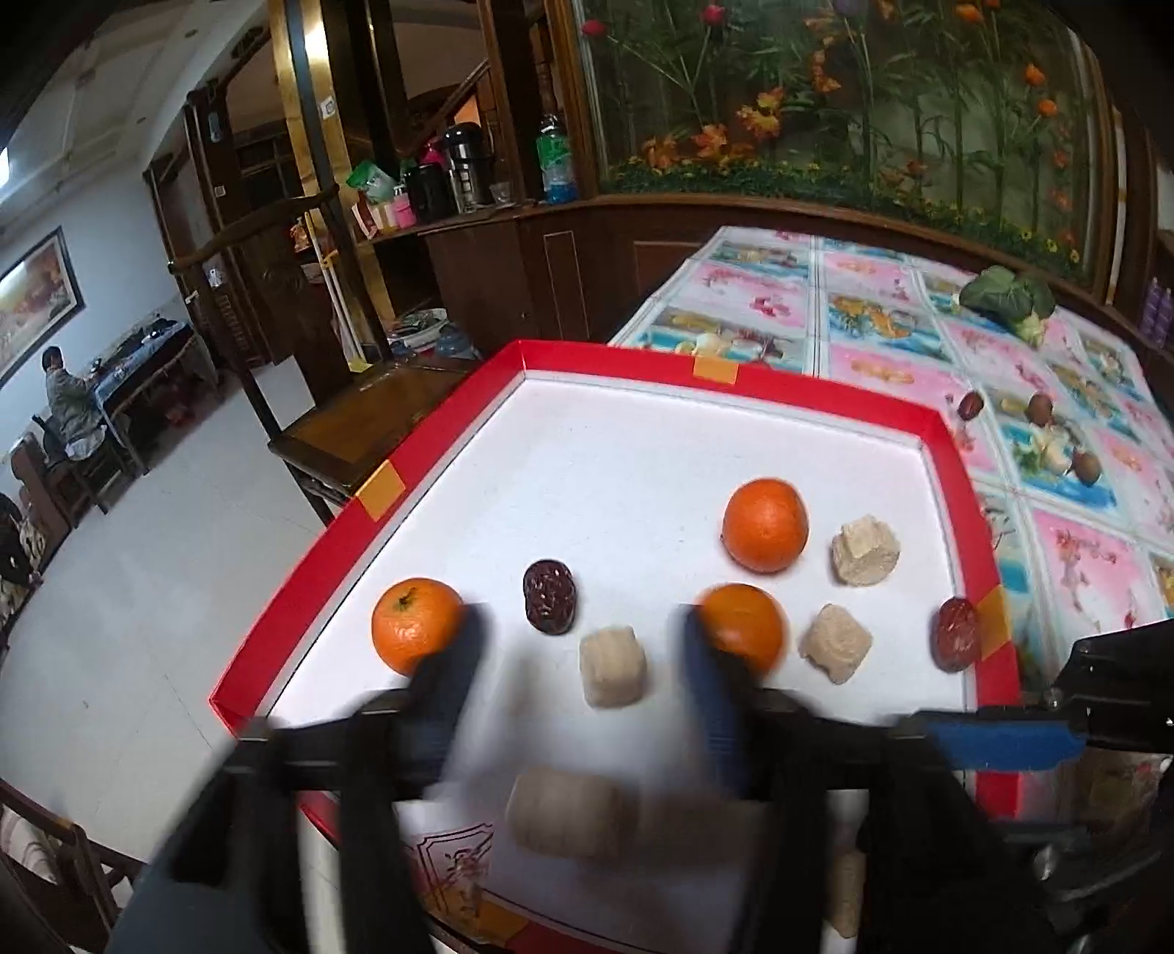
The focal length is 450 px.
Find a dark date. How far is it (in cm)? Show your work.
Location: (549, 606)
Endpoints: (550, 559), (550, 635)
Apparent size = 635 - 559 = 76 px
Actual size ≈ 2.7 cm
Distance = focal length · actual size / apparent size = 450 · 2.7 / 76 = 16.0 cm
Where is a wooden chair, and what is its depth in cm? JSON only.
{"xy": [367, 426], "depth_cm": 83.4}
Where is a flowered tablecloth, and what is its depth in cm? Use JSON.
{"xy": [880, 323], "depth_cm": 34.2}
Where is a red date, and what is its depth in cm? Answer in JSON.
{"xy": [957, 634], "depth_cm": 11.3}
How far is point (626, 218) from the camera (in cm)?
123.5
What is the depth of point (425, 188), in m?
1.28
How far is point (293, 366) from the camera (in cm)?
264.2
